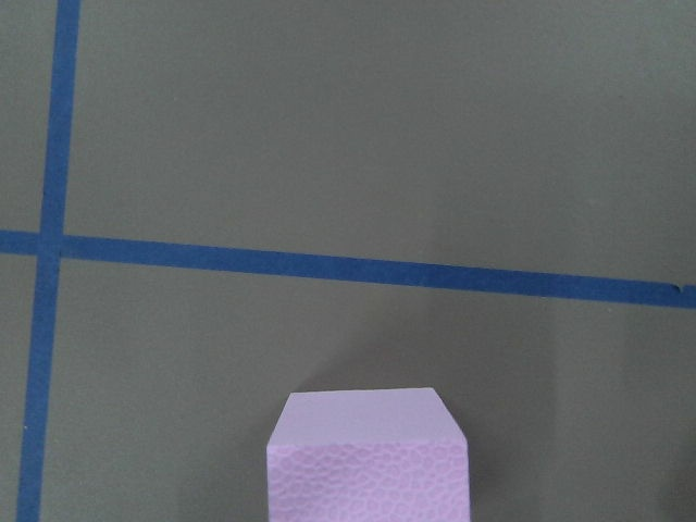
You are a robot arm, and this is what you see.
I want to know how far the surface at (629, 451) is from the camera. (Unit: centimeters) 19.4 cm or so.
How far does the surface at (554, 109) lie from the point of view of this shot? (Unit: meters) The camera is 0.191 m from the surface at (554, 109).
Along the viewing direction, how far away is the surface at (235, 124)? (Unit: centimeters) I'd say 19.4 cm.
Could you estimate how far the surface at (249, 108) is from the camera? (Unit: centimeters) Maybe 19.4 cm.
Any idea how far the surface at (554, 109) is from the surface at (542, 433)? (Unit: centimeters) Somewhere around 12.4 cm.
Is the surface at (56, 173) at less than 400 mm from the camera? yes
